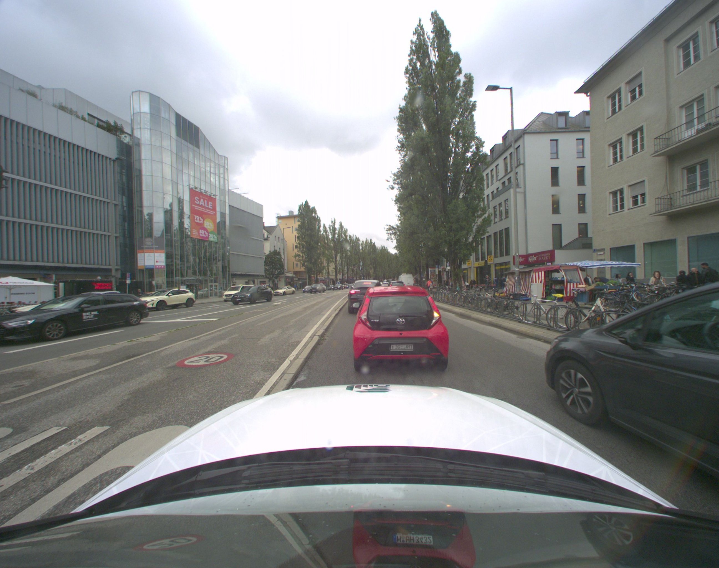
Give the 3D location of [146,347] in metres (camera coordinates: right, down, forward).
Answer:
(-5.26, 1.56, 6.50)

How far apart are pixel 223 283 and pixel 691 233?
5045 centimetres

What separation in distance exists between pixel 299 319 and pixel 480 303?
759cm

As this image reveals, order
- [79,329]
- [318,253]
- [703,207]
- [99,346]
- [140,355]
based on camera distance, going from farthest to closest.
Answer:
[318,253] > [703,207] > [79,329] > [99,346] > [140,355]

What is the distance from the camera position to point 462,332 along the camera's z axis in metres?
7.93

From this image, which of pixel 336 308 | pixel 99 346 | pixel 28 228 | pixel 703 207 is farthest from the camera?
pixel 28 228

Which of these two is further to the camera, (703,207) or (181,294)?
(181,294)

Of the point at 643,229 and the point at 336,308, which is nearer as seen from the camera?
the point at 336,308

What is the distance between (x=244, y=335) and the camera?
764 centimetres

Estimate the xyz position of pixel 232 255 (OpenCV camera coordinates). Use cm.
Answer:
(-2603, -520, 5324)

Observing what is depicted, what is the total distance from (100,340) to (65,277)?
33010 millimetres

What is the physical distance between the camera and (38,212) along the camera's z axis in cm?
2673

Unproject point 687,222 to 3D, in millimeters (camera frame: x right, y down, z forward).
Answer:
(20218, -3741, 16862)

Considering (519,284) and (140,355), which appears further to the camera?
(519,284)

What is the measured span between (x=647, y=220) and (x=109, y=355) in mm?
29609

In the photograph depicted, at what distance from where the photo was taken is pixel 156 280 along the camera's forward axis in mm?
33840

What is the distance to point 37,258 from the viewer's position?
26628mm

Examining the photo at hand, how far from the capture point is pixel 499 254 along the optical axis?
36454 millimetres

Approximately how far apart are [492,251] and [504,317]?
3152 centimetres

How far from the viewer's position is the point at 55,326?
870 centimetres

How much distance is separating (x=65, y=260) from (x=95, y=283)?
17.2 ft

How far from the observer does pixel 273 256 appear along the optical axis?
70.8 meters

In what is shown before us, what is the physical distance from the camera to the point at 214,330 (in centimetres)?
862
